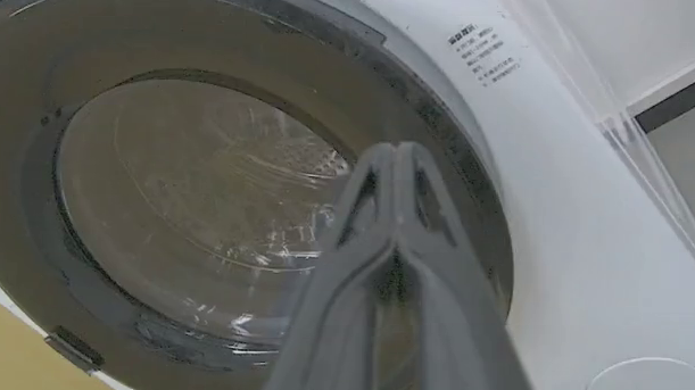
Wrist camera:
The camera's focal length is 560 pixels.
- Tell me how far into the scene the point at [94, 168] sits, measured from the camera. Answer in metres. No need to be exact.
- 0.52 metres.
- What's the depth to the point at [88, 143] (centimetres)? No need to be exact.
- 50 centimetres.
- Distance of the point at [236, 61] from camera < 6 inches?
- Nope.
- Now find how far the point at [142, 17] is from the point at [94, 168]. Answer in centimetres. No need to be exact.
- 20 centimetres.
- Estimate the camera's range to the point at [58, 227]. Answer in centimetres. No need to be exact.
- 55 centimetres.
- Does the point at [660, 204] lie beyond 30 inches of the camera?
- Nope.
